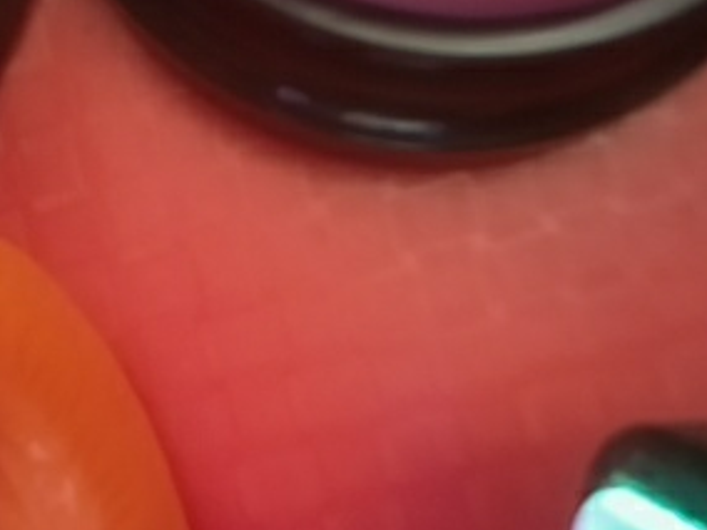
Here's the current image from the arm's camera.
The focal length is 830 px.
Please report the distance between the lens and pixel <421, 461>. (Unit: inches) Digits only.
3.6
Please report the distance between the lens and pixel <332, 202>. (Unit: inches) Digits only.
3.7
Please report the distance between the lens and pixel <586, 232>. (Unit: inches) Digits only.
3.8
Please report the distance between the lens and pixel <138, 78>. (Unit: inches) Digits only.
3.6
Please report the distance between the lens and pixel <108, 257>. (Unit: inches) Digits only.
3.5
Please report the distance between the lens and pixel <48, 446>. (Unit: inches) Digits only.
2.8
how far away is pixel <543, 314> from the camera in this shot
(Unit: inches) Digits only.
3.7
